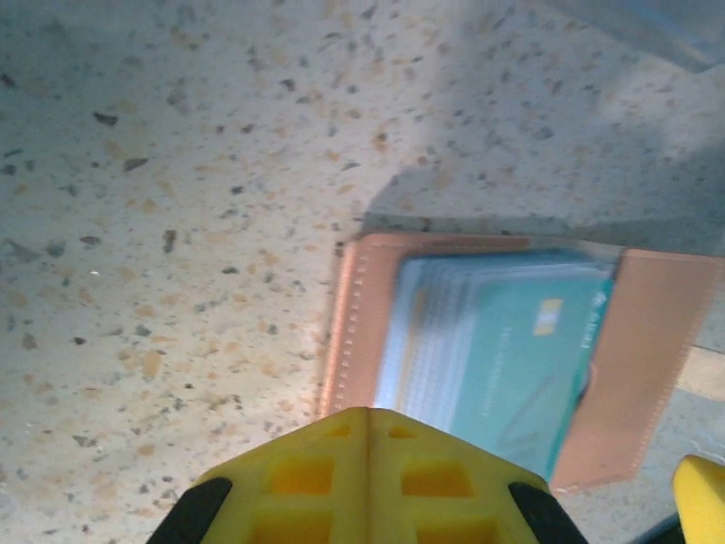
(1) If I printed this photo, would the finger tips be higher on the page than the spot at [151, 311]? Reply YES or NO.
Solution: NO
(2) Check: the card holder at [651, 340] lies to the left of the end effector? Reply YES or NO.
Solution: NO
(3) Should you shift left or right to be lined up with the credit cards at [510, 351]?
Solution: right
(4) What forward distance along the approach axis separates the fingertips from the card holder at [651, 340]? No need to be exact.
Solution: about 0.07 metres
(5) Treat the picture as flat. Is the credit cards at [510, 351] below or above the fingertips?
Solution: above
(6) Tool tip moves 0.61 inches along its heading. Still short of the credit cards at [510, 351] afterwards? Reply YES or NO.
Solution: YES
